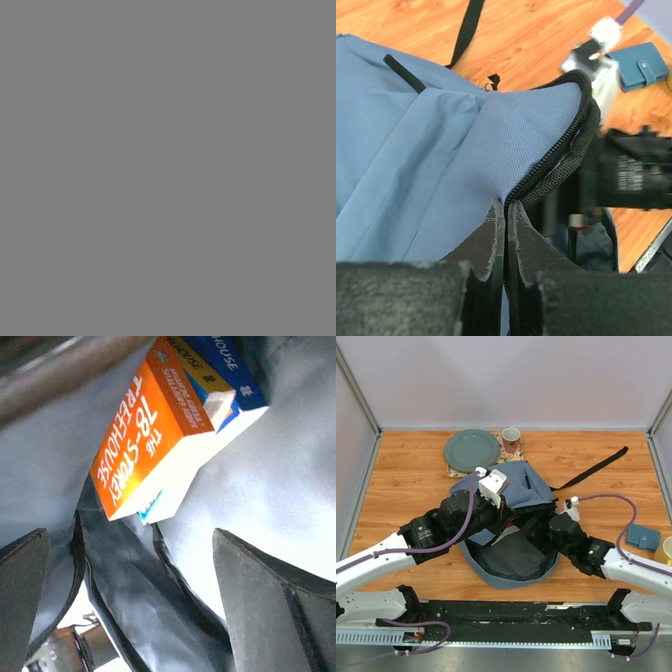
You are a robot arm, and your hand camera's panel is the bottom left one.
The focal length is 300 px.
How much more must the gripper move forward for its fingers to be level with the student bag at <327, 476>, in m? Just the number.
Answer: 0.039
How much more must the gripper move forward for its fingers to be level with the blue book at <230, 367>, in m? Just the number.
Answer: 0.100
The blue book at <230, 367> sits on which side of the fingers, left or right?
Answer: right
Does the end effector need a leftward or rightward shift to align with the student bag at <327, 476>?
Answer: right
